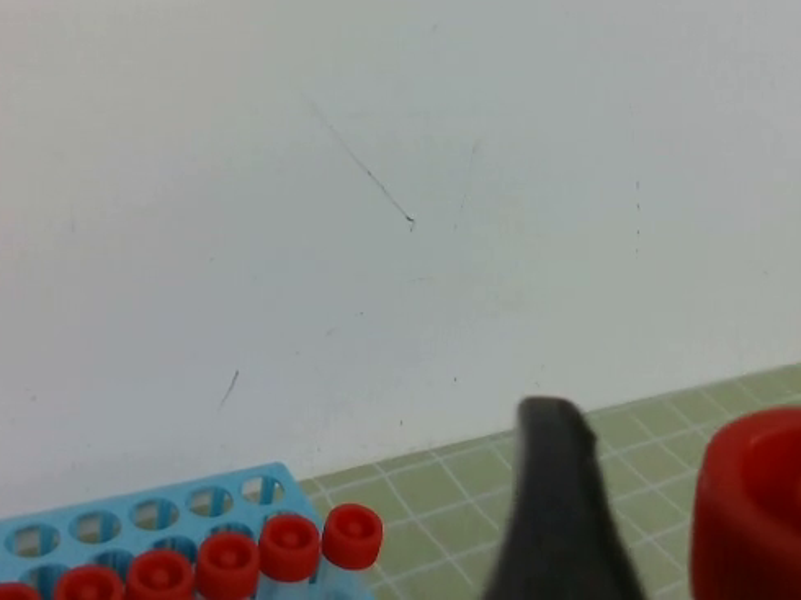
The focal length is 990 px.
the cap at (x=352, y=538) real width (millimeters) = 28
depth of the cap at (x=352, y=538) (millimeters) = 481
